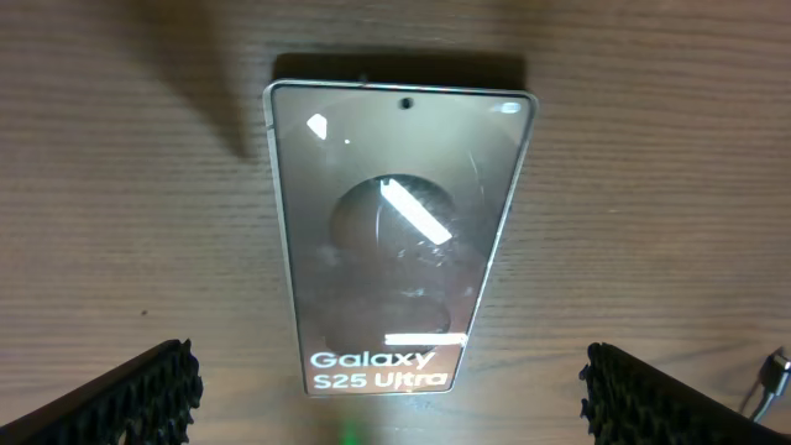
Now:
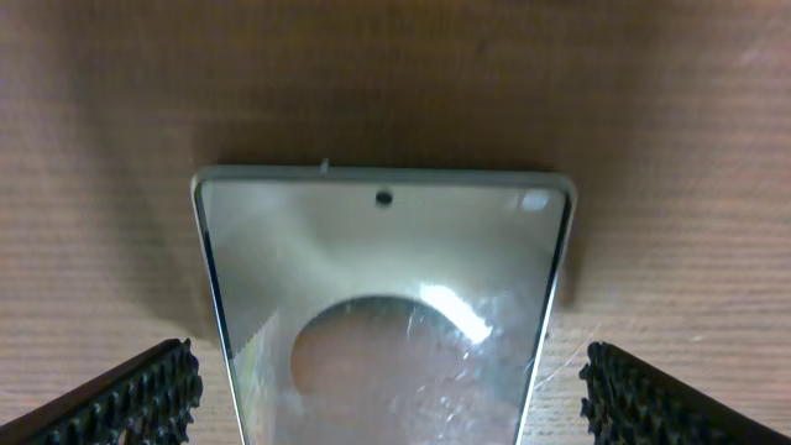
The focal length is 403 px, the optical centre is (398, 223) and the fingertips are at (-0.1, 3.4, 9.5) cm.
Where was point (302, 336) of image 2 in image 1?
[339, 205]
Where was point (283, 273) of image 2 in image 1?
[330, 158]
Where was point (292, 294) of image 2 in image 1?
[334, 173]
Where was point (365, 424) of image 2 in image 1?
[378, 270]
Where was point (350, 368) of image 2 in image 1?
[371, 229]
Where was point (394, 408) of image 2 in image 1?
[401, 258]
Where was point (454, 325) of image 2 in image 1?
[447, 197]
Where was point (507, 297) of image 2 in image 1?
[486, 176]
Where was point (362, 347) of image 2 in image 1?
[381, 213]
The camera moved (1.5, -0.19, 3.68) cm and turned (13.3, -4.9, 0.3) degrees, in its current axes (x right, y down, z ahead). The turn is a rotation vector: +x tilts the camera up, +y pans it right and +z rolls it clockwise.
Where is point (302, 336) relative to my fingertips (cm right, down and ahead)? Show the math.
In image 1: (339, 205)
Lens distortion: small
With the camera's turn undone = (339, 205) rotated by (-13.3, 4.9, -0.3) degrees = (373, 299)
Shift in x = 373 - 302 = 71 px
Pixels from centre = 373 - 398 = -25 px
Depth = (focal length · move right - pixels from centre · move ahead) / shift = (403 · 1.5 - (-25) · 3.68) / 71 = (604.5 - (-92)) / 71 = 696.5 / 71 = 9.8 cm
Right of the camera = (x - centre x) · depth / focal length = (302 - 398) · 9.8 / 403 = -2.3 cm
Down from the camera = (y - centre y) · depth / focal length = (336 - 223) · 9.8 / 403 = 2.7 cm
From the fingertips = (right, down, depth) - fingertips = (-2.3, 2.7, 9.8) - (-0.1, 3.4, 9.5) = (-2.2, -0.7, 0.3) cm
If I closed now, would that point be between the fingertips? maybe
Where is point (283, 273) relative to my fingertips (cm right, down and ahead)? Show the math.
In image 1: (330, 158)
Lens distortion: small
With the camera's turn undone = (330, 158) rotated by (-13.3, 4.9, -0.3) degrees = (366, 253)
Shift in x = 366 - 283 = 83 px
Pixels from centre = 366 - 398 = -32 px
Depth = (focal length · move right - pixels from centre · move ahead) / shift = (403 · 1.5 - (-32) · 3.68) / 83 = (604.5 - (-117.76)) / 83 = 722.26 / 83 = 8.7 cm
Right of the camera = (x - centre x) · depth / focal length = (283 - 398) · 8.7 / 403 = -2.5 cm
Down from the camera = (y - centre y) · depth / focal length = (273 - 223) · 8.7 / 403 = 1.1 cm
From the fingertips = (right, down, depth) - fingertips = (-2.5, 1.1, 8.7) - (-0.1, 3.4, 9.5) = (-2.4, -2.3, -0.8) cm
If I closed now, would that point be between the fingertips? no
